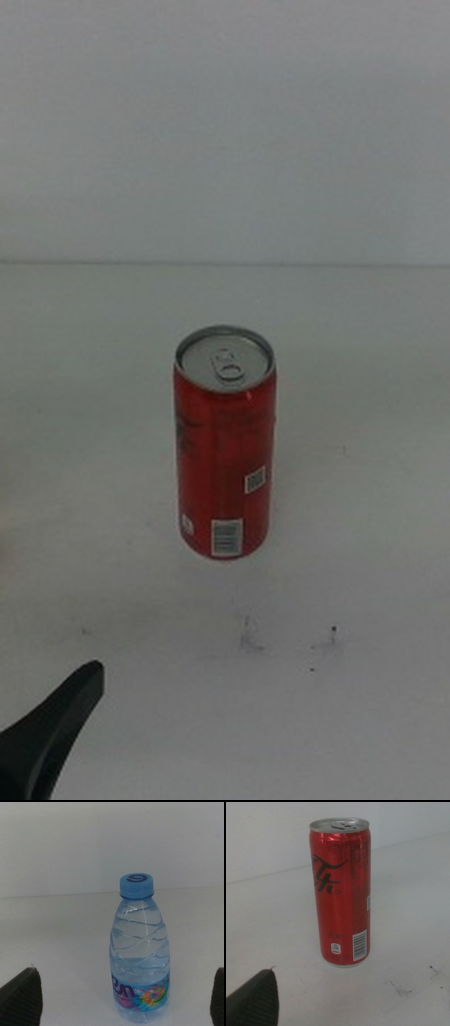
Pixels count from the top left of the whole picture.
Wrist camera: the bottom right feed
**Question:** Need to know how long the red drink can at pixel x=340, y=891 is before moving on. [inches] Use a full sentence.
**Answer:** At full length, the red drink can at pixel x=340, y=891 measures close to 6.1 in.

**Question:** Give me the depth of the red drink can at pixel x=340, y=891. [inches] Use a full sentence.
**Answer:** The camera's distance to the red drink can at pixel x=340, y=891 comes out to 10.4 in.

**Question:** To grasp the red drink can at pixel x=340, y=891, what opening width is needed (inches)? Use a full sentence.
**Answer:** To fit around the red drink can at pixel x=340, y=891, the fingers should spread 2.1 in.

